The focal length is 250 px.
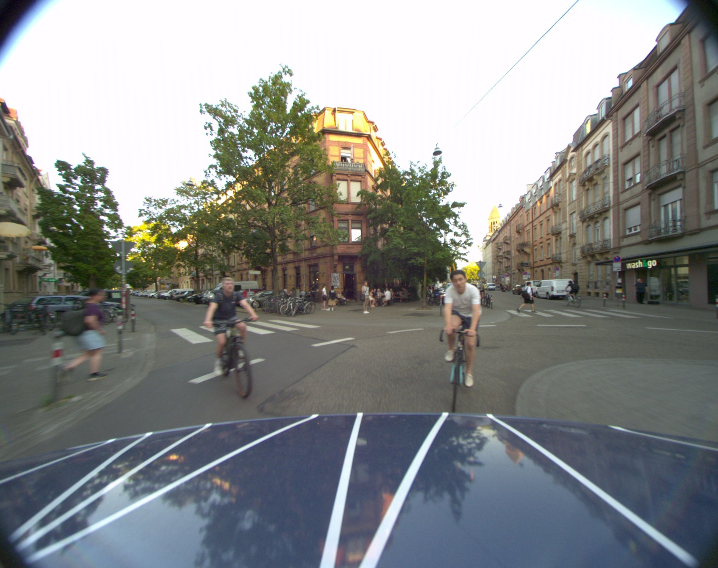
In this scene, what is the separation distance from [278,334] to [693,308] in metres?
21.9

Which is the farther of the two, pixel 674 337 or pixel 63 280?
pixel 63 280

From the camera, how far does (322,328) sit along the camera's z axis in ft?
35.0

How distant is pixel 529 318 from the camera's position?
1270cm

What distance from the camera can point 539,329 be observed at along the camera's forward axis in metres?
9.45

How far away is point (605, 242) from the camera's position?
21.8 m

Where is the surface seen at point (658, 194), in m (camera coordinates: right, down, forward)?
(19.32, -5.98, 16.31)

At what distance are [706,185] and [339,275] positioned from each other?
22877 millimetres

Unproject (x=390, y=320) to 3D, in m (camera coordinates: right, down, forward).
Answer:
(1.45, 1.61, 12.02)

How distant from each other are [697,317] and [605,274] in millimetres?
13399

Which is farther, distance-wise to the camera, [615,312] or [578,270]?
[578,270]

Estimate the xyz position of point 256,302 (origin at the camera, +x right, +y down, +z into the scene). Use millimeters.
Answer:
(-7156, 1061, 17384)

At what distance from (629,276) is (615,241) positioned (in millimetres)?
3346

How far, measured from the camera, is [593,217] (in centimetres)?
2335

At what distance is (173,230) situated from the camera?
116 ft

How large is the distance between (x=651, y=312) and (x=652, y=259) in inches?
207

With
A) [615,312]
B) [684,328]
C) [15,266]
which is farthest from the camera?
[15,266]

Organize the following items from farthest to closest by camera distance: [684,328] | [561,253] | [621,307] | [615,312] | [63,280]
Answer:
[63,280], [561,253], [621,307], [615,312], [684,328]

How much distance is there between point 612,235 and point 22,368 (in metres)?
33.1

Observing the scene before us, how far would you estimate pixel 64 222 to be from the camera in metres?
18.8

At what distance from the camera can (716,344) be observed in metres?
6.47

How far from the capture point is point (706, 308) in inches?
520

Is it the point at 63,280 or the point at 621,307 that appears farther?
the point at 63,280
